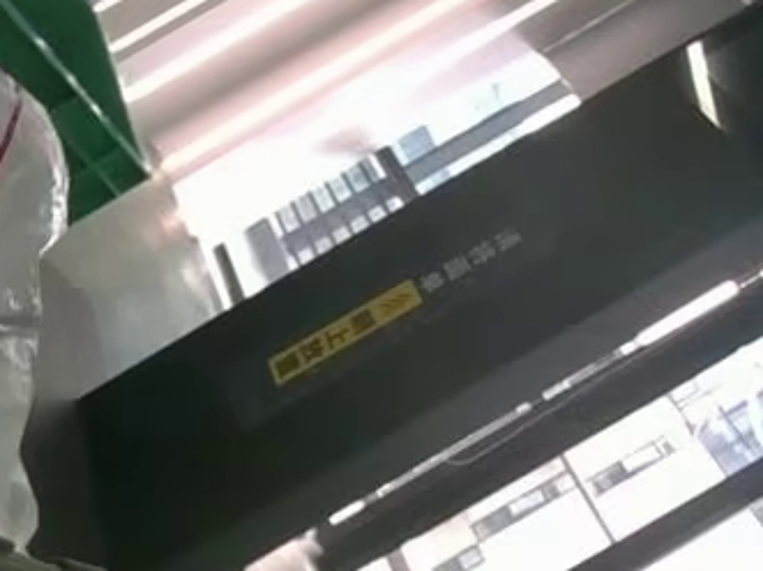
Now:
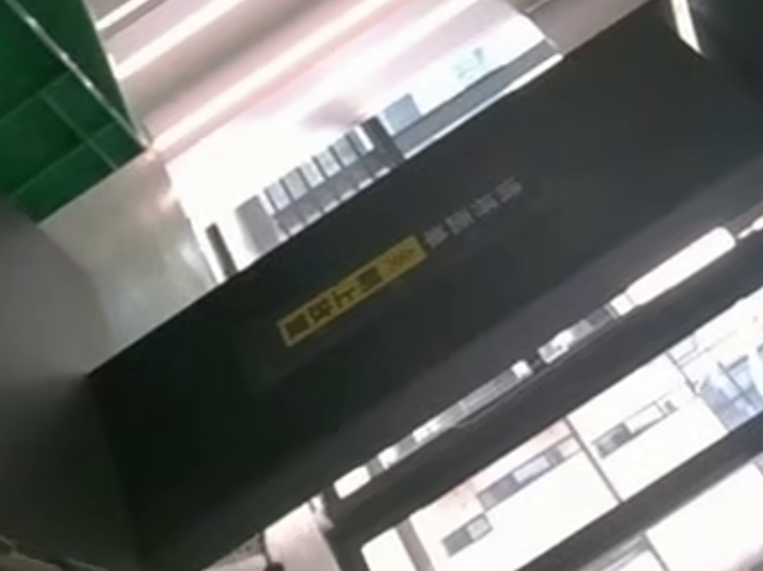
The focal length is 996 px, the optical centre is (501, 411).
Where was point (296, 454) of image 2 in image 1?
[287, 485]
